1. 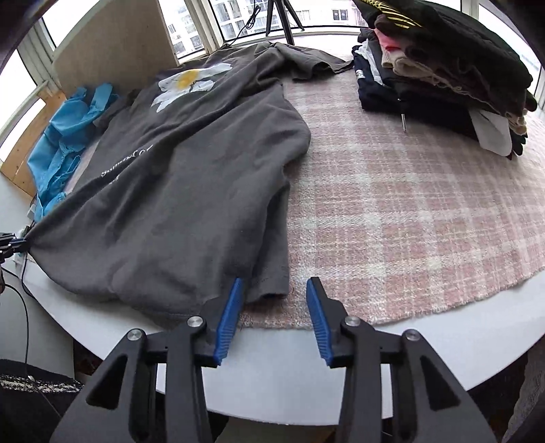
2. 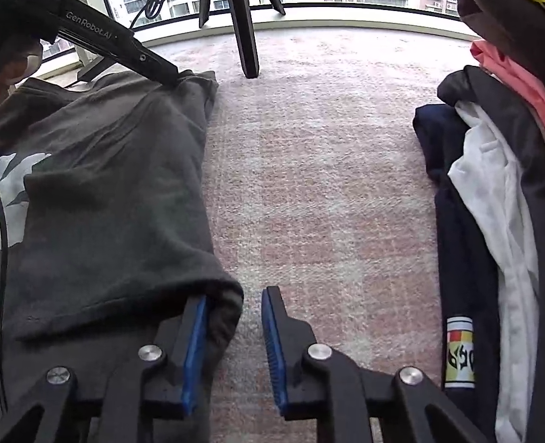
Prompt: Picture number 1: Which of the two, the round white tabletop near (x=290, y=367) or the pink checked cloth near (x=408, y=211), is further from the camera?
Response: the pink checked cloth

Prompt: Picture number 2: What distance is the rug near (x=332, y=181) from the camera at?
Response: Roughly 0.21 m from the viewpoint.

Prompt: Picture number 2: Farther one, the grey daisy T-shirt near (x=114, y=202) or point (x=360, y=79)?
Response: Point (x=360, y=79) is farther.

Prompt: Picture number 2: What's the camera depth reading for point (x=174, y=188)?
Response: I'd say 0.16 m.

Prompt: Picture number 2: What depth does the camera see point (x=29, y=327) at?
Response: 0.12 m.

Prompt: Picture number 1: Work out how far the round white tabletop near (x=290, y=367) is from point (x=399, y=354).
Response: I get 0.07 m.

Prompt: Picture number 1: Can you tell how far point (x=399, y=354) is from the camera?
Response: Depth: 0.06 m.

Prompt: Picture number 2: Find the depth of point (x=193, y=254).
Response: It's about 0.14 m away.

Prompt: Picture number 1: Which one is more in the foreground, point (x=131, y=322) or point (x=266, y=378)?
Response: Point (x=266, y=378), by the look of it.

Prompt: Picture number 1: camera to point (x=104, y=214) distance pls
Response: 0.17 m, roughly.

